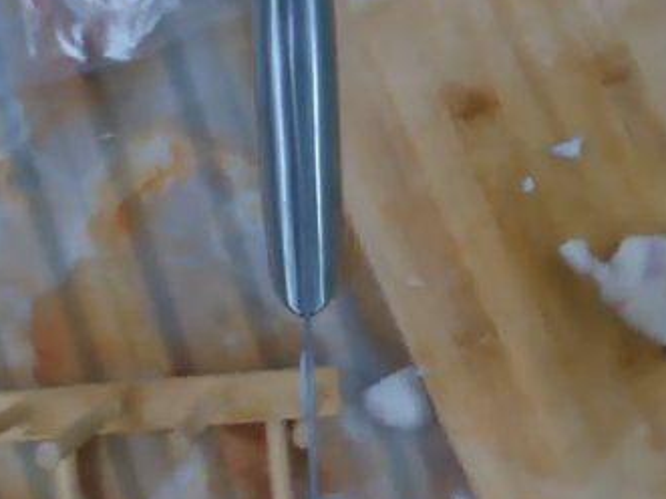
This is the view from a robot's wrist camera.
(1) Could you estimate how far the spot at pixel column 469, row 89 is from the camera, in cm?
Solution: 39.5 cm.
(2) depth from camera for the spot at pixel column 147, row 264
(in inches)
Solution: 16.1 in.
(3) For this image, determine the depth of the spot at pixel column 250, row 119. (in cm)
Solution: 41.3 cm.
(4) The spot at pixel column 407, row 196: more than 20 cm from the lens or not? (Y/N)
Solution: Y.
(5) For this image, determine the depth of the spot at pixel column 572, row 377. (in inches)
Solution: 15.3 in.
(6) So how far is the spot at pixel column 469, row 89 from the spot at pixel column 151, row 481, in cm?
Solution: 22.2 cm.
